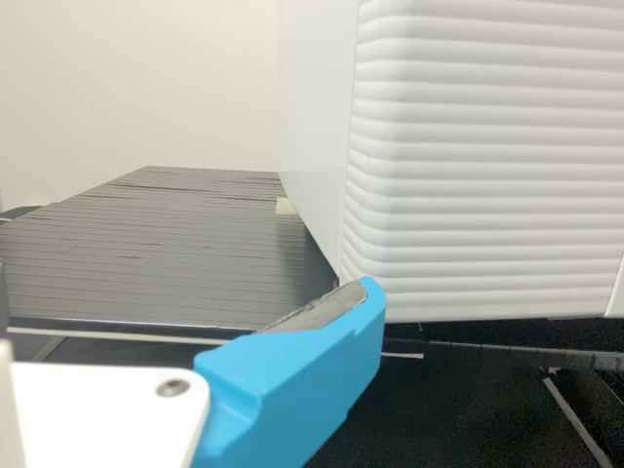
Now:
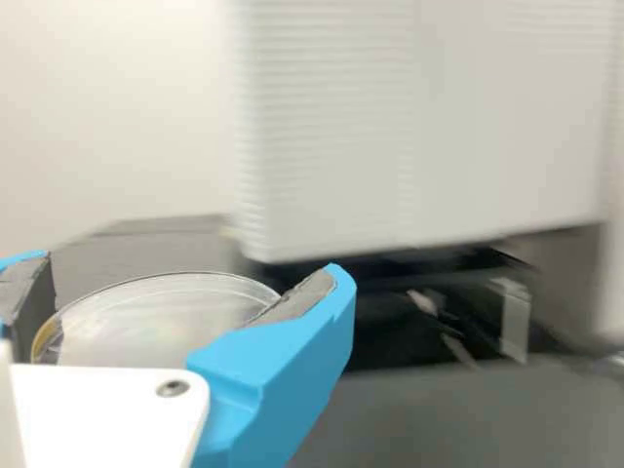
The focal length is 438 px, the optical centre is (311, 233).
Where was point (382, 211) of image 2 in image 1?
[570, 258]
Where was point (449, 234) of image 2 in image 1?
out of view
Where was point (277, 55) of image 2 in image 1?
out of view
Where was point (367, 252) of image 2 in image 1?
[527, 317]
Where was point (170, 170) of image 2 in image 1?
[202, 118]
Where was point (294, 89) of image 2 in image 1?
[478, 33]
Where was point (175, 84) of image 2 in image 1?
[218, 14]
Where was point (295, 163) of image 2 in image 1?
[449, 167]
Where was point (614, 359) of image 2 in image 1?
out of view
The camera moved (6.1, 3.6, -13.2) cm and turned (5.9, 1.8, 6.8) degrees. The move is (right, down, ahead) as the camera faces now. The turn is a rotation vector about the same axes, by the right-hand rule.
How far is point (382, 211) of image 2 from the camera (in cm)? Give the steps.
Match in image 1: (570, 258)
Lens distortion: small
Corrected for the turn = (570, 258) rotated by (-5.9, -1.8, -6.8) degrees = (557, 273)
Disparity in x = 557 - 382 = 175 px
Pixels from centre = 557 - 311 = 246 px
Depth = (focal length * move right - pixels from centre * move ahead) / disparity = (438 * 6.1 - 246 * (-13.2)) / 175 = (2671.8 - (-3247.2)) / 175 = 5919 / 175 = 33.8 cm
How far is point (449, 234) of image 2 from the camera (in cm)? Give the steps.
Match in image 1: out of view, so can't triangulate
Estimated depth ≈ 35.7 cm
